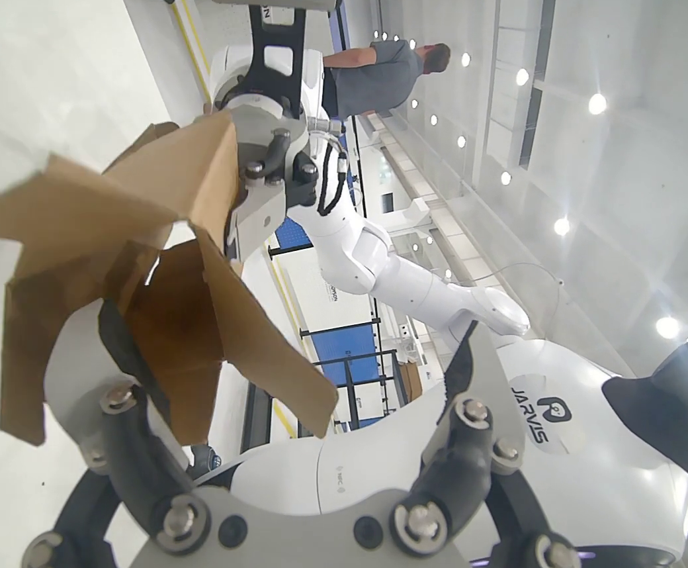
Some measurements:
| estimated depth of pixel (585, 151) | 336 cm |
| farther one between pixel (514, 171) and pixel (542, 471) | pixel (514, 171) |
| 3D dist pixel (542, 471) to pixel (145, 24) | 260 cm |
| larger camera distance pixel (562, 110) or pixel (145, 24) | pixel (562, 110) |
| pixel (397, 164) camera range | 605 cm |
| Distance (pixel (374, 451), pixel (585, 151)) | 402 cm |
